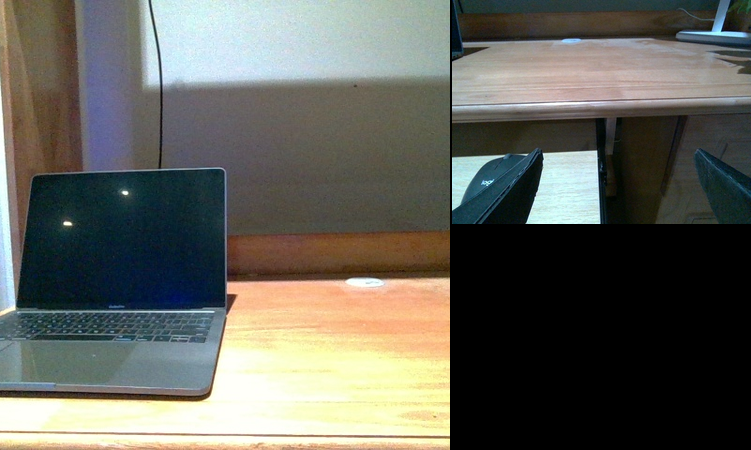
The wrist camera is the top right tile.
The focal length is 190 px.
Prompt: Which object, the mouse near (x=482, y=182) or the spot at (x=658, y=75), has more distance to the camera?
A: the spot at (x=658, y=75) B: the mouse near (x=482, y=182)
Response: A: the spot at (x=658, y=75)

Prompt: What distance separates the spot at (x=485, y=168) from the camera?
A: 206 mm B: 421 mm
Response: A: 206 mm

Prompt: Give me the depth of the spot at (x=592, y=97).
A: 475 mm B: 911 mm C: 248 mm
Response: C: 248 mm

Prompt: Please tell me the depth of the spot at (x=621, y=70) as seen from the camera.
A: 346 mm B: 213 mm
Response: A: 346 mm

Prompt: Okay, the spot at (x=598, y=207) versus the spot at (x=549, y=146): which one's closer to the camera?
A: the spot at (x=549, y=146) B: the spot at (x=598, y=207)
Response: B: the spot at (x=598, y=207)

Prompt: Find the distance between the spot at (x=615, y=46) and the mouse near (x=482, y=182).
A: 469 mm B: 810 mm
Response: A: 469 mm

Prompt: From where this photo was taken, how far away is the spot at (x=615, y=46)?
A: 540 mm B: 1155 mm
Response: A: 540 mm

